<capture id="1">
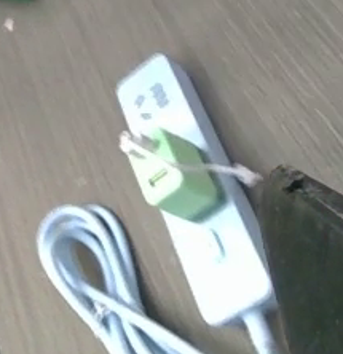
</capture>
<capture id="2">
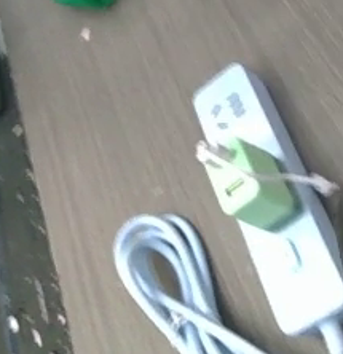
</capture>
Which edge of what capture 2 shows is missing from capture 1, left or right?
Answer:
Left.
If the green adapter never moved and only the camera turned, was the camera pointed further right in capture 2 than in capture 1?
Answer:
No.
